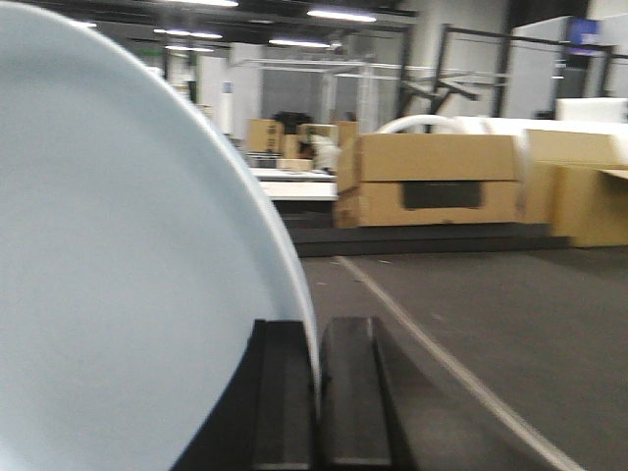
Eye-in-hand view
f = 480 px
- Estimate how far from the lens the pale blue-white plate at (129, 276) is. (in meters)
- 0.137 meters
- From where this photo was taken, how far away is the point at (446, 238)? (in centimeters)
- 140.6 centimeters
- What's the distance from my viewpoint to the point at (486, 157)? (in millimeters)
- 1439 millimeters
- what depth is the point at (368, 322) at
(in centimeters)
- 10.8 centimeters
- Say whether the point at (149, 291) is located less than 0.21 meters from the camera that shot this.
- yes
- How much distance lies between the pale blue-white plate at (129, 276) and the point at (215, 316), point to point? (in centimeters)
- 2.8 centimeters
